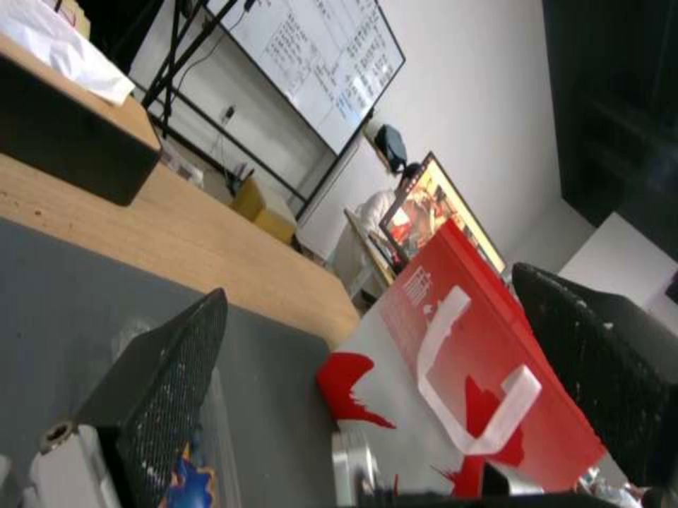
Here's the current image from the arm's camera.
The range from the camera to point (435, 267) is 19 in.
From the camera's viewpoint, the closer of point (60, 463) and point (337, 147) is point (60, 463).
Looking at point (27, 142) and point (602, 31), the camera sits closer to point (27, 142).
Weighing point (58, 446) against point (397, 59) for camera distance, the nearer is point (58, 446).
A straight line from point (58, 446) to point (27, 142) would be 16 in long.
